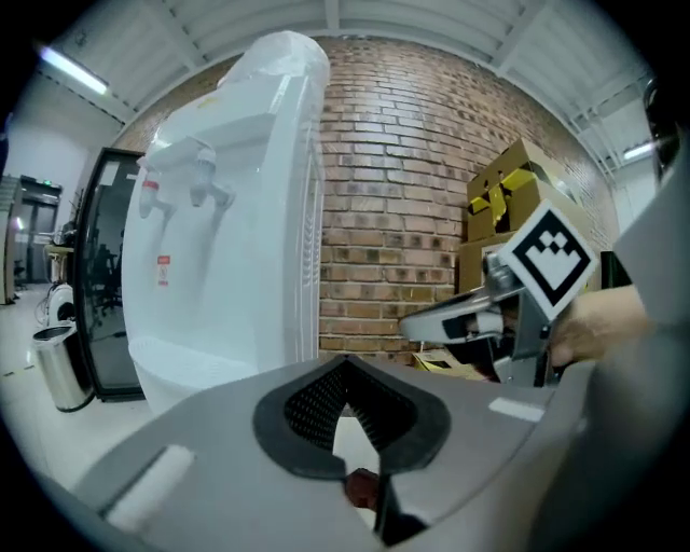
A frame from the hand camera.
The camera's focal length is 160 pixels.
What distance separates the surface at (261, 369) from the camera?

13.5 centimetres

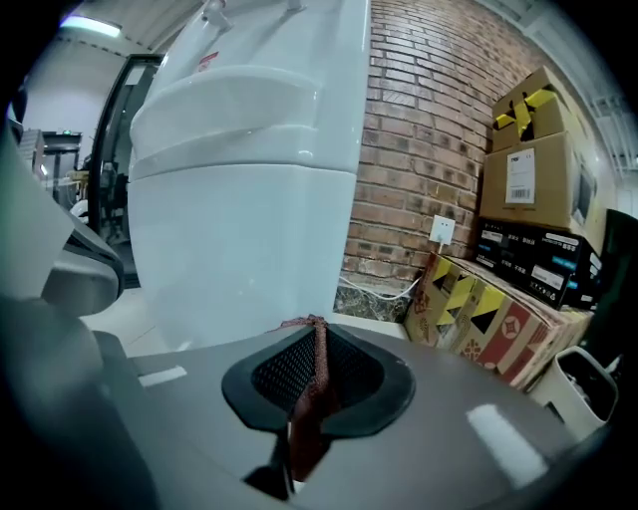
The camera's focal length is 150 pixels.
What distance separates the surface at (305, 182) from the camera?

10.0 centimetres

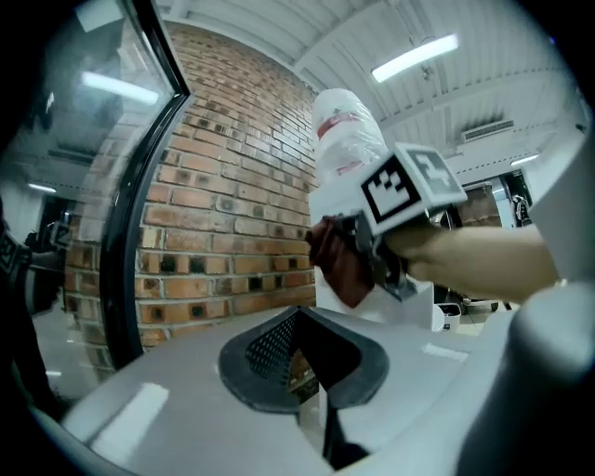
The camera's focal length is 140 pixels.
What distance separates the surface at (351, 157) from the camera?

34.5 centimetres

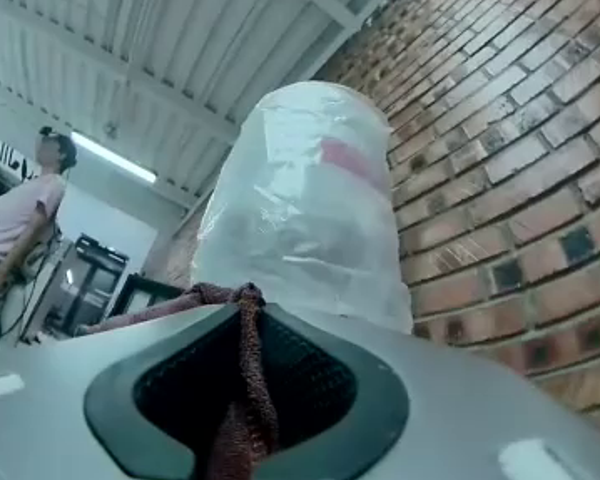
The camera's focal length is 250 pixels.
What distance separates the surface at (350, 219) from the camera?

25.6 centimetres

